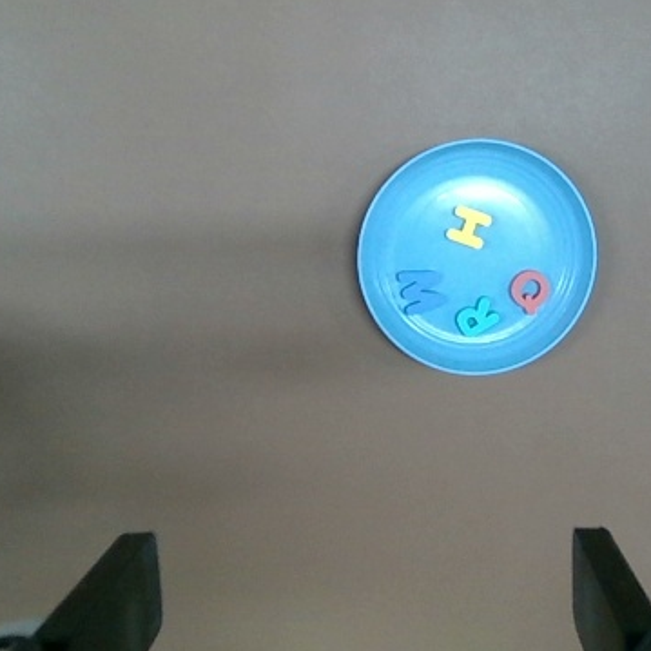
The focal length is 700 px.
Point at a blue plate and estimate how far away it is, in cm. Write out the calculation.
Location: (476, 245)
Endpoints: (358, 257), (595, 257)
Apparent size = 595 - 358 = 237 px
Actual size: about 19.7 cm
Distance = focal length * actual size / apparent size = 700 * 19.7 / 237 = 58.2 cm
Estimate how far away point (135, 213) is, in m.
0.588
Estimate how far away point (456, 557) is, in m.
0.654
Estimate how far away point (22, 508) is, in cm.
63.6
